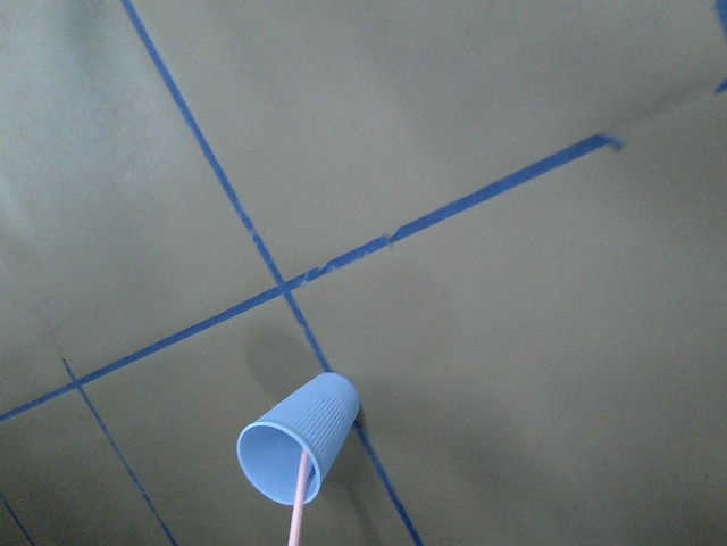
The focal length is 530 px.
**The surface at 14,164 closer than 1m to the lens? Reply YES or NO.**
YES

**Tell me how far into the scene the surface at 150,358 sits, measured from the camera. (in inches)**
23.5in

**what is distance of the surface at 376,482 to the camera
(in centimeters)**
50.1cm

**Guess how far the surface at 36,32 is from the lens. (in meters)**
0.557m

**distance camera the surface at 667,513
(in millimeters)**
393mm

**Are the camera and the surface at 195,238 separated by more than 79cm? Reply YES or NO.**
NO

